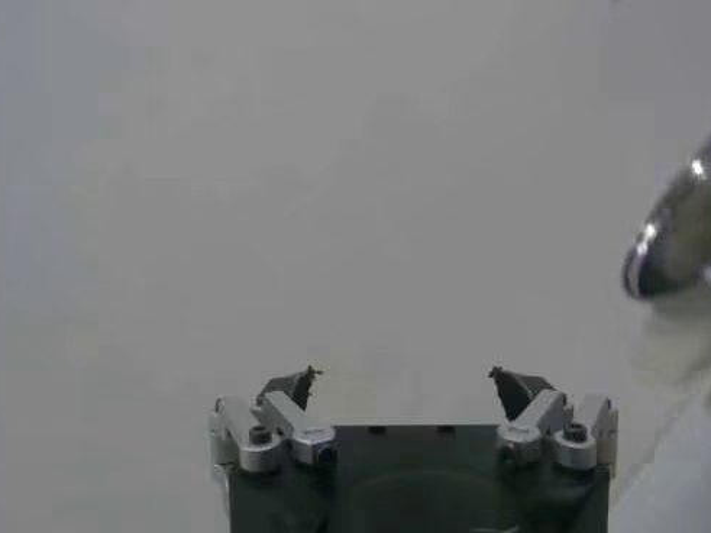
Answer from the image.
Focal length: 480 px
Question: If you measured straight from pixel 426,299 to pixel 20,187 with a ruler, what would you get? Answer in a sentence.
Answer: A straight line from pixel 426,299 to pixel 20,187 would be 0.598 meters long.

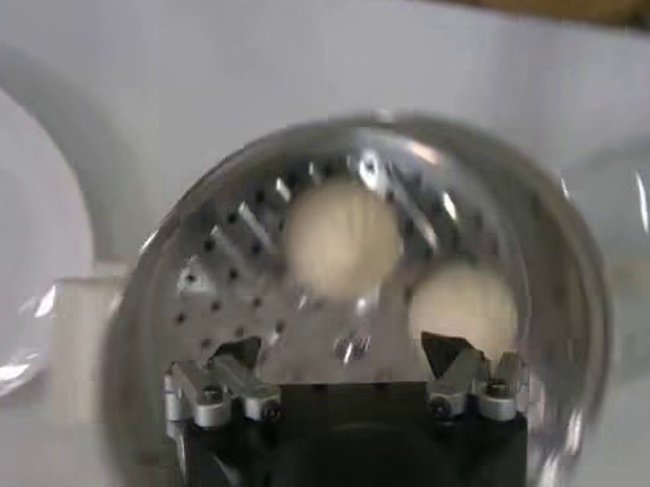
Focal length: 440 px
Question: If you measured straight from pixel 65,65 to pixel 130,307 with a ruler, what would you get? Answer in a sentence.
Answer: A straight line from pixel 65,65 to pixel 130,307 would be 0.259 meters long.

